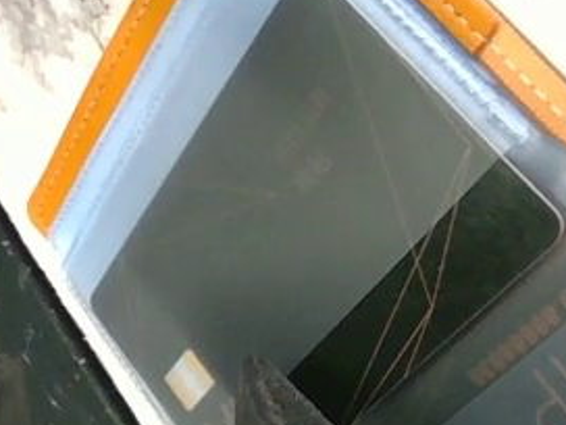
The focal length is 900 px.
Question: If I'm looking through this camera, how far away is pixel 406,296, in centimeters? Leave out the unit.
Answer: 14.1

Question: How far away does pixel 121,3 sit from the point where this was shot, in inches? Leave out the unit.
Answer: 7.2

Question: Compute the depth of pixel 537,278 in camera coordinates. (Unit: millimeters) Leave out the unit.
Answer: 129

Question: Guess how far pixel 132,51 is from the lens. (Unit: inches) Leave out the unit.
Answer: 6.8

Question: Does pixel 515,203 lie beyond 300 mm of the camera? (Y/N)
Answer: N

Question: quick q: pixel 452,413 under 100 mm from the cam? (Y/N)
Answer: N

